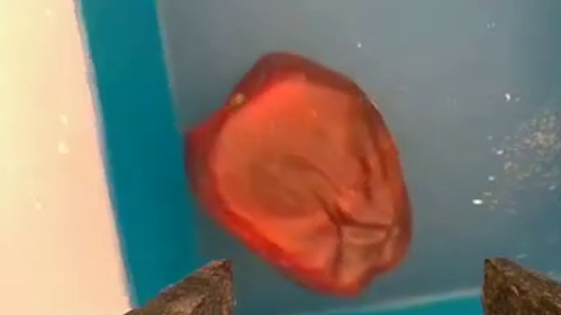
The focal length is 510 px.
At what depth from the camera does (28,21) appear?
0.586ft

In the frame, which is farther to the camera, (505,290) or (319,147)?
(319,147)

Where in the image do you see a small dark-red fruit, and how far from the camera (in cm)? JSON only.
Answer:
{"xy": [300, 167], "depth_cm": 13.6}

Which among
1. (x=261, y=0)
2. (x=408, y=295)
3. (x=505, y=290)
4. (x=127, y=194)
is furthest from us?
(x=408, y=295)

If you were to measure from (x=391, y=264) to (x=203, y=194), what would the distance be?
5.9 centimetres

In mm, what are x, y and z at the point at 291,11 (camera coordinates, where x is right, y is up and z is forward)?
(4, 50, 180)

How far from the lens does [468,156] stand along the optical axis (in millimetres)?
191

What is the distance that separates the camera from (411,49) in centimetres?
18.4

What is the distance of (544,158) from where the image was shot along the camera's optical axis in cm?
19.3

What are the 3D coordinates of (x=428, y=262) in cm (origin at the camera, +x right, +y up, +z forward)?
(6.0, -4.2, 19.7)

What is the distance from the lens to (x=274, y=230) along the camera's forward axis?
0.138 meters

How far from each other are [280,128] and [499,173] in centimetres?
10.5

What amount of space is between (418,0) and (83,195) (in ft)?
0.458

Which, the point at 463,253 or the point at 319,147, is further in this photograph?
the point at 463,253

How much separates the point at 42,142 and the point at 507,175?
0.174 metres

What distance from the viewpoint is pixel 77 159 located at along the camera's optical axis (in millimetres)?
186

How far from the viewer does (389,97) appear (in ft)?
0.611

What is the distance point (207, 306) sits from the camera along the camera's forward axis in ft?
0.288
